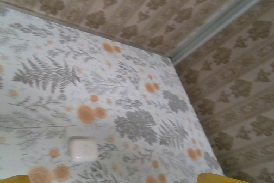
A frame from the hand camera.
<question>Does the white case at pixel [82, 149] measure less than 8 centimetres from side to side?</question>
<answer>Yep</answer>
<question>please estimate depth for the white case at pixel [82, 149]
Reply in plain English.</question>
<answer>Measured from the camera, the white case at pixel [82, 149] is 15.6 inches away.</answer>
